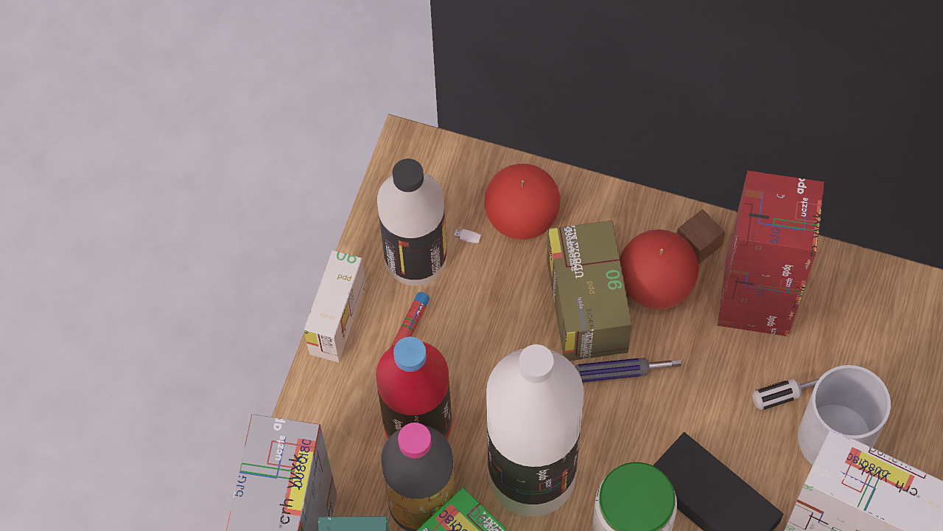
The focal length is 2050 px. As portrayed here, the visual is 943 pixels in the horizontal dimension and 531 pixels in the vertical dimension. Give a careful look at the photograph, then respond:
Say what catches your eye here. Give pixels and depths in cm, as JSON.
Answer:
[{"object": "box", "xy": [589, 290], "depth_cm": 205.7}, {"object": "cube", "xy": [702, 234], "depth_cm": 212.7}]

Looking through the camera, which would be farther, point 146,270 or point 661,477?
point 146,270

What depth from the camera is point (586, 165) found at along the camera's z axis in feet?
8.45

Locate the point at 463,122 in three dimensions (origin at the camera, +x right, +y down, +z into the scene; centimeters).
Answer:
(-1.1, -18.0, 257.8)

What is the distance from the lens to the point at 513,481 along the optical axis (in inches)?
76.91

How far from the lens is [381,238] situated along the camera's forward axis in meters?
2.10

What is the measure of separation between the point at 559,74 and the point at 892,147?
39.2cm

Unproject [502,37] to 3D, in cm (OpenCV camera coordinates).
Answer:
(3.5, -26.2, 235.7)

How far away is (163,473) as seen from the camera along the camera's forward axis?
2743mm

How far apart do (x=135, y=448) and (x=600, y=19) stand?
36.81 inches

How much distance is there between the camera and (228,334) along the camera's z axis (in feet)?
9.27

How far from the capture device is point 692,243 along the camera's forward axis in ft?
6.97

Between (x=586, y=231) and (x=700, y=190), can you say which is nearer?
(x=586, y=231)

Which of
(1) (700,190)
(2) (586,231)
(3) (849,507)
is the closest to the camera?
(3) (849,507)

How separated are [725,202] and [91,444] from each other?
0.91 m

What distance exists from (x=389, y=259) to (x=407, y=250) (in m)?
0.05

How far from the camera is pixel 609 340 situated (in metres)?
2.07

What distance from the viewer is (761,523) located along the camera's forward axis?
200.2 centimetres
